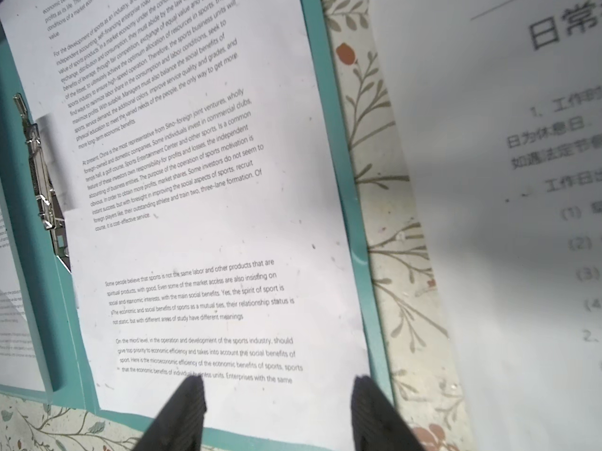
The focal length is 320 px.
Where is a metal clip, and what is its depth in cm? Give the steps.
Position in the image: (47, 200)
Edges: (16, 93), (65, 265)
Size in pixels = sqrt((65 - 16)**2 + (265 - 93)**2) = 179 px
Physical size ~ 13.5 cm
Depth = focal length * physical size / size in pixels = 320 * 13.5 / 179 = 24.1 cm
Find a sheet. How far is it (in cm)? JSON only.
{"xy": [154, 30], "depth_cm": 18.3}
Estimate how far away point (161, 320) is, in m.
0.21
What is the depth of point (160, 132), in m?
0.19
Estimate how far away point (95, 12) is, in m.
0.20
